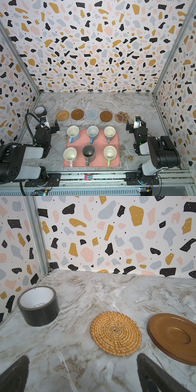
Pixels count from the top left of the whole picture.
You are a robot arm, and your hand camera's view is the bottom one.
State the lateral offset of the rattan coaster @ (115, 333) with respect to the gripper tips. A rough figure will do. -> 74 mm right
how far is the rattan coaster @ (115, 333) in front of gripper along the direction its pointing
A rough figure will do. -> Approx. 119 mm
